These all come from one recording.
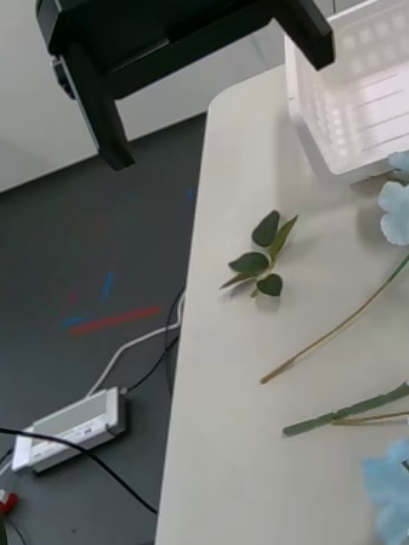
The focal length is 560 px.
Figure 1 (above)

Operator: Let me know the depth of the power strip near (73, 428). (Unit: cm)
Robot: About 164.1cm.
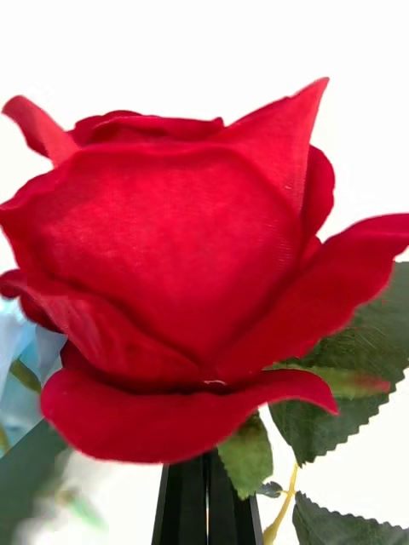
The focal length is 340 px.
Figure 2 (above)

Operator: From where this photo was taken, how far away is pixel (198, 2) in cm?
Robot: About 12.0cm.
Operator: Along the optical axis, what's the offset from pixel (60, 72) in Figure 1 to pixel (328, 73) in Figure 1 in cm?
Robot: About 55.6cm.
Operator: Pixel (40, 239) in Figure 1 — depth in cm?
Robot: About 260.6cm.
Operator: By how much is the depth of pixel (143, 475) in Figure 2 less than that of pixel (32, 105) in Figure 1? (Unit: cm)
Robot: 250.5cm.
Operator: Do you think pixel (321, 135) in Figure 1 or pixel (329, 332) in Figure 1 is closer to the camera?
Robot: Pixel (329, 332) in Figure 1.
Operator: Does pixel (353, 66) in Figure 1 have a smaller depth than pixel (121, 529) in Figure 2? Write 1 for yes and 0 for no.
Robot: 0
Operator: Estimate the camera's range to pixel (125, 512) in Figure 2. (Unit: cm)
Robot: About 17.9cm.
